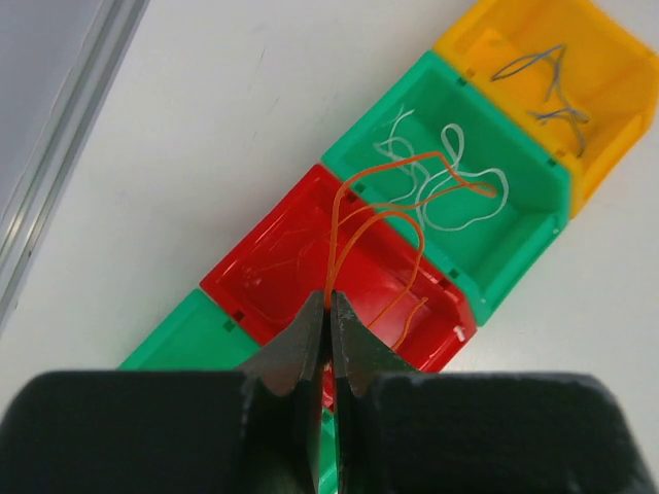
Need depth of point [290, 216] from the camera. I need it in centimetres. About 29.3 centimetres.
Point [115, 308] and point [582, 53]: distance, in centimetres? About 45.8 centimetres.
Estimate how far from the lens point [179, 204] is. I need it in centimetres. About 35.6 centimetres.
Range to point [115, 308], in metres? About 0.344 metres.
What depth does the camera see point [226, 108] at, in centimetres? About 36.6 centimetres.
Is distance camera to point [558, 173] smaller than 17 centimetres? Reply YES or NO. NO.
